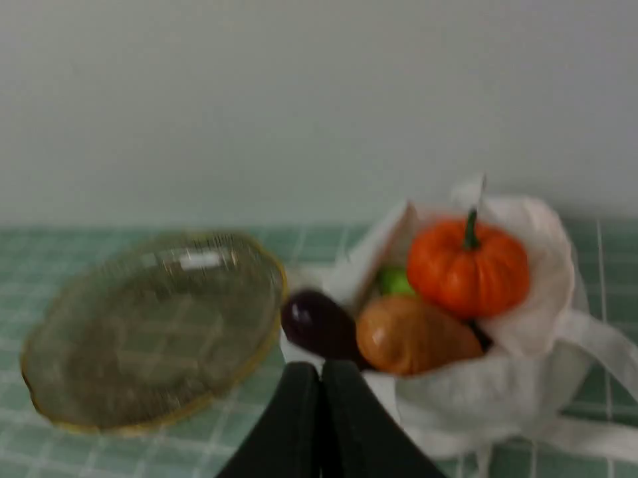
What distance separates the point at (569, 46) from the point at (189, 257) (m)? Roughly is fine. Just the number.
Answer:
0.36
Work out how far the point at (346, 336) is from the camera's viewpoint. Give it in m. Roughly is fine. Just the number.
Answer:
0.38
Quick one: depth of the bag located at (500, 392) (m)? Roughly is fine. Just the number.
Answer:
0.35
